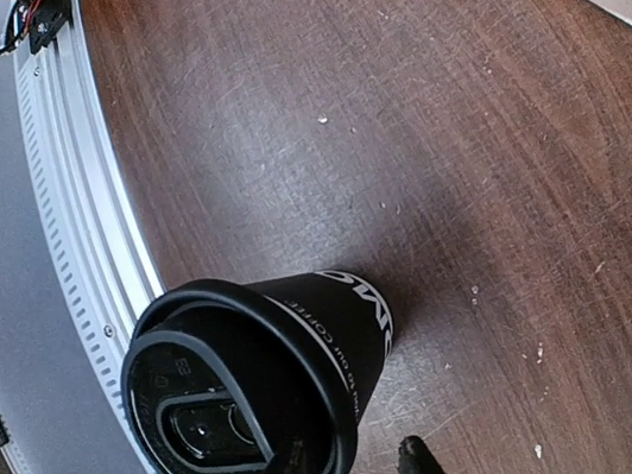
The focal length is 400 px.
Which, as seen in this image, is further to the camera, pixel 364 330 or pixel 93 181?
pixel 93 181

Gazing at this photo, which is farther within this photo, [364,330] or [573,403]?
[573,403]

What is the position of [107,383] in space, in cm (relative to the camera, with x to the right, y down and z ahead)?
(-18.5, 12.6, 30.7)

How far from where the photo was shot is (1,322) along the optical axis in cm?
39.3

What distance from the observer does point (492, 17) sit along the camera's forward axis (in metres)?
0.17

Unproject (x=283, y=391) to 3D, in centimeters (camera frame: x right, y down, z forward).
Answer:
(-0.9, 4.0, 10.0)

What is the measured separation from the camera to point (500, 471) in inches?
7.41

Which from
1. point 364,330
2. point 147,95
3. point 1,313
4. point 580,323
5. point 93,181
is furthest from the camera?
point 1,313

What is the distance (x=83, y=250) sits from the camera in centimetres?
30.4

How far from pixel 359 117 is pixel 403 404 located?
16.0cm

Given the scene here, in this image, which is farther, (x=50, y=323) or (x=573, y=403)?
(x=50, y=323)

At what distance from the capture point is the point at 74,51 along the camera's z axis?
1.003ft

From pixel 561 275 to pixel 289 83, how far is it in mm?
181

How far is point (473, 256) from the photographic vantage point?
0.19 m

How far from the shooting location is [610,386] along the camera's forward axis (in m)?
0.16

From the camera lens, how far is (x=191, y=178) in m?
0.25

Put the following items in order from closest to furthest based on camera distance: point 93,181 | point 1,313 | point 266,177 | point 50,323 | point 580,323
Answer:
1. point 580,323
2. point 266,177
3. point 93,181
4. point 50,323
5. point 1,313

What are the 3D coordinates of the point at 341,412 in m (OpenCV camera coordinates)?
(0.007, 0.048, 0.104)

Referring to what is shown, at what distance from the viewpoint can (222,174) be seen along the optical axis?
0.24 m

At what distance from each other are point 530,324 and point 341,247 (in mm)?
108

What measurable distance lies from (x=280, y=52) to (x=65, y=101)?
22.7cm

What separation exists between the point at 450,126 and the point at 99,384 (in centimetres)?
34.7

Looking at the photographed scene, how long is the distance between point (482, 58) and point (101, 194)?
28.5cm
